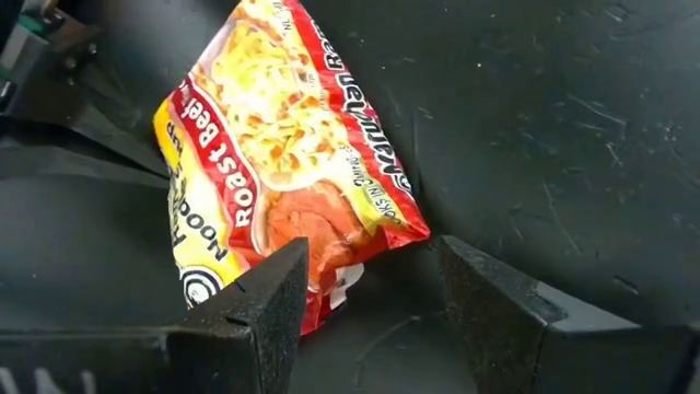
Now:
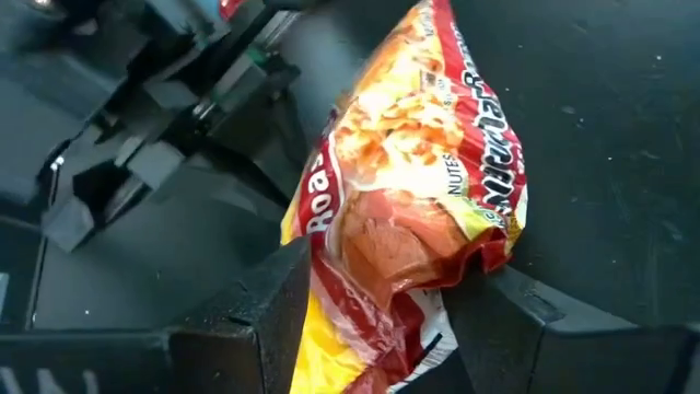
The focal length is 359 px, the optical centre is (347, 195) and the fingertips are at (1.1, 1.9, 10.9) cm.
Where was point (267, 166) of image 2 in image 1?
[89, 131]
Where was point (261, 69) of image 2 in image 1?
[41, 38]
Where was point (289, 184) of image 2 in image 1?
[125, 144]
